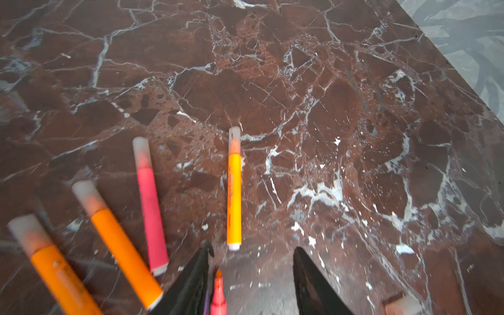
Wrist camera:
left or right: which way must the red-pink pen at pixel <153, 225> shift to be centred horizontally in the frame?
Answer:
right
Camera directions only: what left/right, up/down and forward/back move takes the orange pen at pixel <147, 289> to the translucent pen cap at pixel <86, 193>?
Answer:
0.068m left, 0.077m up and 0.014m forward
Using the orange pen at pixel <147, 289> as the origin, is the red-pink pen at pixel <153, 225> up or down along the image's vertical axis?
Answer:
up
